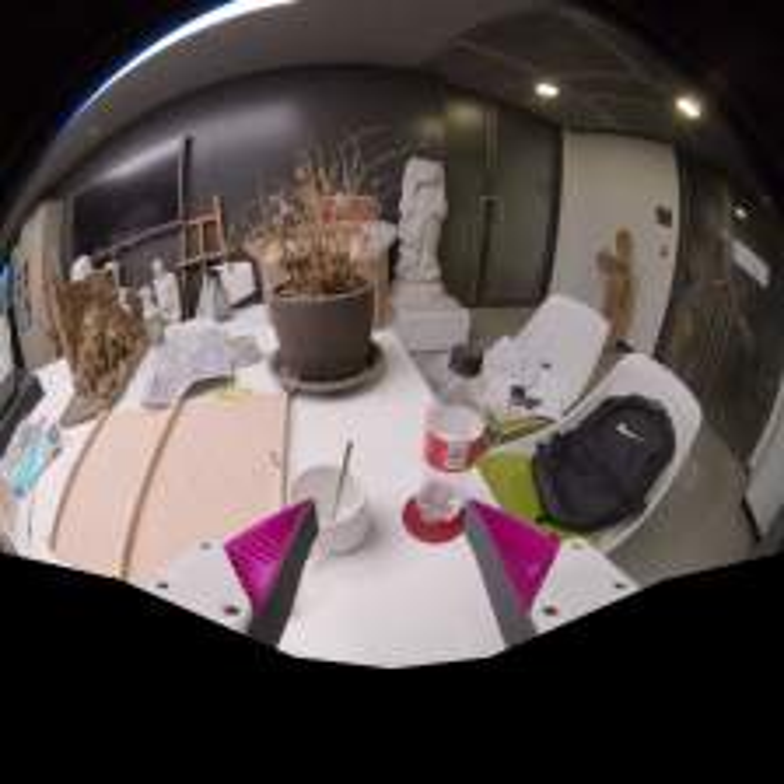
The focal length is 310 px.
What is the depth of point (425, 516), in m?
0.38
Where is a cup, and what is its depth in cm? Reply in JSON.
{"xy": [320, 484], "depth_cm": 36.7}
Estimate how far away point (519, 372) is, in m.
1.23
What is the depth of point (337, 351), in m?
0.60
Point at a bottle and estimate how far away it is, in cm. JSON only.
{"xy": [456, 414], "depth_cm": 28.2}
